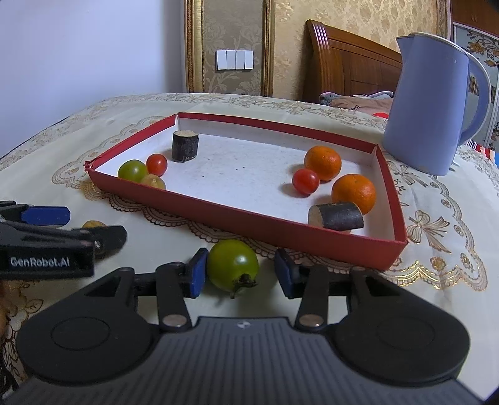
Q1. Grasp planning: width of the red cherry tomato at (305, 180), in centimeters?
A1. approximately 2.7 centimeters

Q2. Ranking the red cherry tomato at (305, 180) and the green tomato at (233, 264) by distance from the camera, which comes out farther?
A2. the red cherry tomato

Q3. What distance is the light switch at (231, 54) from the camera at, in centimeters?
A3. approximately 86.4 centimeters

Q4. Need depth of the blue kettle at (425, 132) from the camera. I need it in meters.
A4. approximately 0.274 meters

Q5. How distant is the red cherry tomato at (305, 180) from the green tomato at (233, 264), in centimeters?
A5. approximately 13.1 centimeters

